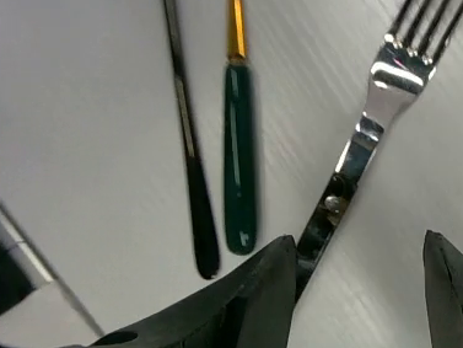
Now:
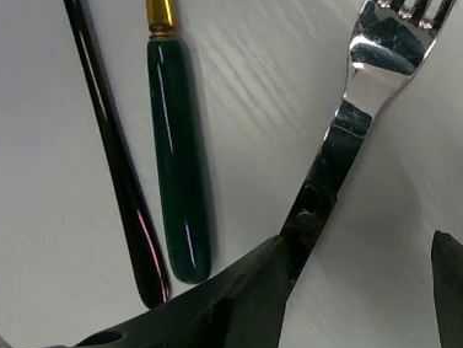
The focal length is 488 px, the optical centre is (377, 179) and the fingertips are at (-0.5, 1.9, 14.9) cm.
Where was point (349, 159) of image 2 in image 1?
[367, 158]
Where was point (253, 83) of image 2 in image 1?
[299, 100]
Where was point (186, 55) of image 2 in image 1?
[251, 79]
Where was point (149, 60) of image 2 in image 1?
[224, 81]
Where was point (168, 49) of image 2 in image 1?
[239, 73]
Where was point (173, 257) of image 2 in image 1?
[227, 232]
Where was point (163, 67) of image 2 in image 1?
[234, 85]
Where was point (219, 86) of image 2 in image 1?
[273, 102]
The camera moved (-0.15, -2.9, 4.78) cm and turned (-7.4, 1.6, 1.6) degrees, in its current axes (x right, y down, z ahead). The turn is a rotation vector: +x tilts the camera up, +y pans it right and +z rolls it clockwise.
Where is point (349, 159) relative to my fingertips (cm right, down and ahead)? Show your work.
In image 1: (367, 158)
Lens distortion: small
Without the rotation = (367, 158) rotated by (7.4, -1.6, -1.6) degrees = (352, 95)
Parallax in y = 95 - 159 = -64 px
Pixels from centre = 95 - 179 = -84 px
Depth = (focal length × move down - pixels from centre × move ahead) / parallax = (488 × (-2.9) - (-84) × 4.78) / (-64) = (-1415.2 - (-401.52)) / (-64) = -1013.68 / (-64) = 15.8 cm
Right of the camera = (x - centre x) × depth / focal length = (349 - 377) × 15.8 / 488 = -0.9 cm
Down from the camera = (y - centre y) × depth / focal length = (159 - 179) × 15.8 / 488 = -0.6 cm
From the fingertips = (right, down, depth) - fingertips = (-0.9, -0.6, 15.8) - (-0.5, 1.9, 14.9) = (-0.4, -2.5, 0.9) cm
Between the fingers? no
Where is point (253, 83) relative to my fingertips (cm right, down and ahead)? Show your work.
In image 1: (299, 100)
Lens distortion: small
Without the rotation = (299, 100) rotated by (7.4, -1.6, -1.6) degrees = (279, 36)
Parallax in y = 36 - 83 = -47 px
Pixels from centre = 36 - 179 = -143 px
Depth = (focal length × move down - pixels from centre × move ahead) / parallax = (488 × (-2.9) - (-143) × 4.78) / (-47) = (-1415.2 - (-683.54)) / (-47) = -731.66 / (-47) = 15.6 cm
Right of the camera = (x - centre x) × depth / focal length = (253 - 377) × 15.6 / 488 = -4.0 cm
Down from the camera = (y - centre y) × depth / focal length = (83 - 179) × 15.6 / 488 = -3.1 cm
From the fingertips = (right, down, depth) - fingertips = (-4.0, -3.1, 15.6) - (-0.5, 1.9, 14.9) = (-3.5, -5.0, 0.7) cm
Between the fingers? no
